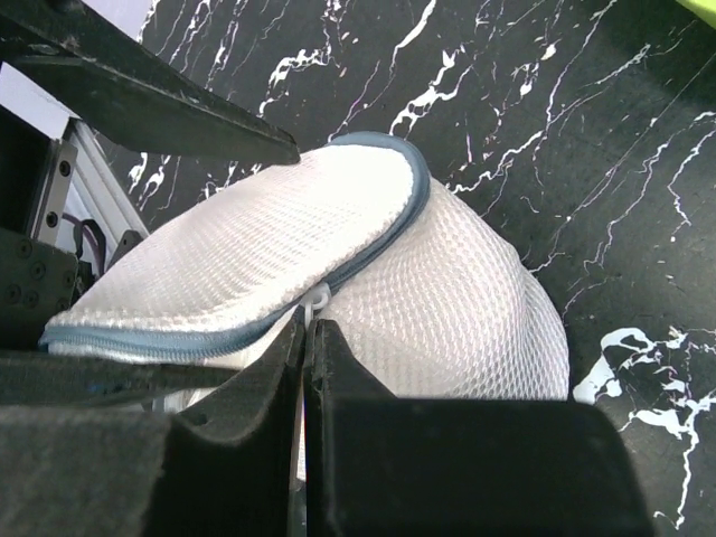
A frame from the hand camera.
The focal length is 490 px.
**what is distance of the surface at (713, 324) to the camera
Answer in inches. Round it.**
9 in.

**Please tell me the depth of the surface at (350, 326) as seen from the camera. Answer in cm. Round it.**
16 cm.

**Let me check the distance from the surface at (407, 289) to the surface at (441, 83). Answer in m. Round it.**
0.19 m.

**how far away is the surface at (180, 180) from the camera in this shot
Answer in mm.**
466 mm.

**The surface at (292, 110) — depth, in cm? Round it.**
39 cm.

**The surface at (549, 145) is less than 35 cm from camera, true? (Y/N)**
Y.

